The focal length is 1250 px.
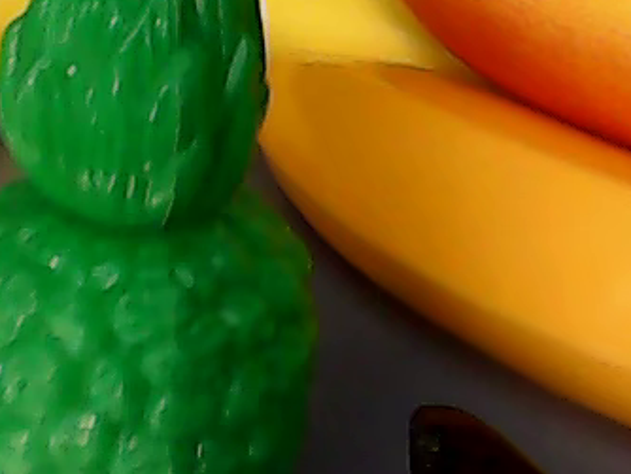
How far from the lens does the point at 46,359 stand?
11.7 cm

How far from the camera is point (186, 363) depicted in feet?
0.386

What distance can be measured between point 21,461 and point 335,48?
0.099 m

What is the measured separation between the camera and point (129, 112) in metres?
0.110

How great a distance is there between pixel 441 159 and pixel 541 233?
0.019 m

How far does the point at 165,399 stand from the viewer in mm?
118

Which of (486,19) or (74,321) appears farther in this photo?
(486,19)

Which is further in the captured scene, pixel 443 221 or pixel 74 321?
pixel 443 221

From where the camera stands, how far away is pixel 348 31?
197 mm

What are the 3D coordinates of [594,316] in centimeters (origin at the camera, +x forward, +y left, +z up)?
(15.1, -3.4, -1.0)

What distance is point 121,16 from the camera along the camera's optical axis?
10.9cm

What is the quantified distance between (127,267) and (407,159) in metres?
0.063

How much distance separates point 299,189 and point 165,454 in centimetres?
7.4

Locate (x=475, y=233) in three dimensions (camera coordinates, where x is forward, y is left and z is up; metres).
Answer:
(0.161, -0.021, 0.000)

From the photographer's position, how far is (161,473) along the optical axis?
0.395 feet

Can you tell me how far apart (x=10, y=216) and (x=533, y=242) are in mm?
67

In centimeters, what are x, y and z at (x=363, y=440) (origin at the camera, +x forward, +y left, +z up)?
(16.2, -0.6, -2.7)

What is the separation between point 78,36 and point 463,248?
6.9 centimetres

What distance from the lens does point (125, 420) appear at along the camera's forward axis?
0.118 meters

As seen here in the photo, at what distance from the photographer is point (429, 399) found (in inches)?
6.65
